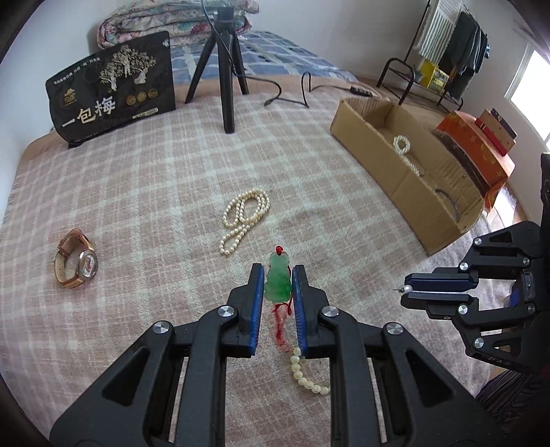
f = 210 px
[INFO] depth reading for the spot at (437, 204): 19 centimetres
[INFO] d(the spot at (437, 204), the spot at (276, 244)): 19 centimetres
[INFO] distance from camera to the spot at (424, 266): 21 centimetres
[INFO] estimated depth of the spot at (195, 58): 53 centimetres
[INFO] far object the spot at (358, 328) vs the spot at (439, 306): The spot at (439, 306)
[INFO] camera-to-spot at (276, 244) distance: 20 centimetres
